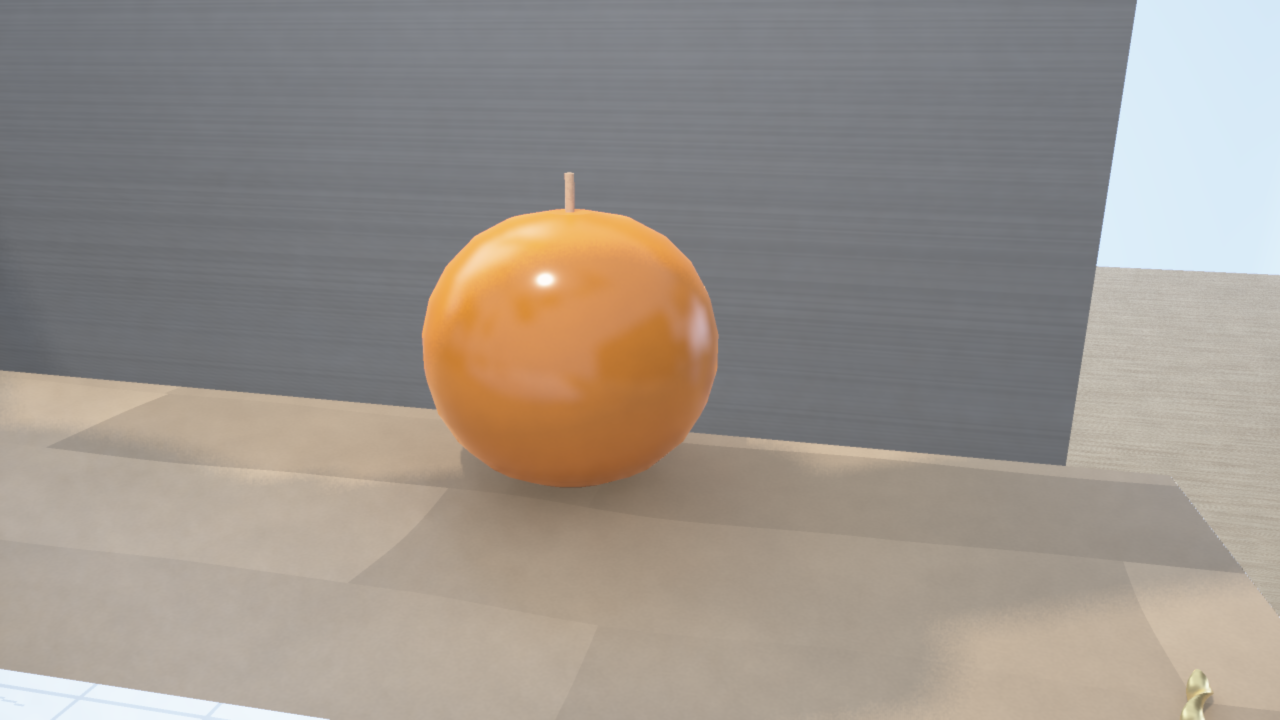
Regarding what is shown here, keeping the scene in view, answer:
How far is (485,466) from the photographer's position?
0.27 metres

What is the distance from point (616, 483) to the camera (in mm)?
262

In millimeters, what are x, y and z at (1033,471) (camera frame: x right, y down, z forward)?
(115, 33, 272)

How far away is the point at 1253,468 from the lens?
2000 millimetres

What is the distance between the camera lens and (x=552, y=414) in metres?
0.22

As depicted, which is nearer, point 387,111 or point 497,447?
point 497,447

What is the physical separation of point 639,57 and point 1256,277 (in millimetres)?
4367

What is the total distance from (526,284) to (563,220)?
0.03 meters

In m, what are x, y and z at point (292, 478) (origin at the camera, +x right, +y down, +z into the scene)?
(-0.098, 0.034, 0.263)

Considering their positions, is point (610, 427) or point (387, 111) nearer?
point (610, 427)

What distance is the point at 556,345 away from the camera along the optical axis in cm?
21.9

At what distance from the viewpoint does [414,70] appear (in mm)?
456

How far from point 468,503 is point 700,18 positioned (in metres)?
0.27

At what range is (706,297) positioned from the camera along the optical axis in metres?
0.25

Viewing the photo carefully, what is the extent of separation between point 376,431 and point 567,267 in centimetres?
11.0

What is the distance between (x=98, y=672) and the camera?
0.18 m

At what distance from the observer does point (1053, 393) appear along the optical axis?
0.43 meters

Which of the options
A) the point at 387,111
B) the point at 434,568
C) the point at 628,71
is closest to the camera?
the point at 434,568

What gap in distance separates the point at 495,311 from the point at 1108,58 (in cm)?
30.5

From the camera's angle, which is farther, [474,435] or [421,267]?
[421,267]

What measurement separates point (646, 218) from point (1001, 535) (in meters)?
0.26

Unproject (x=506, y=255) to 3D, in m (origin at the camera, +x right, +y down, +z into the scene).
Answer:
(-0.033, -0.026, 0.229)

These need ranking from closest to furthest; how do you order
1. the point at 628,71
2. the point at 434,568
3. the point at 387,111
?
the point at 434,568 → the point at 628,71 → the point at 387,111
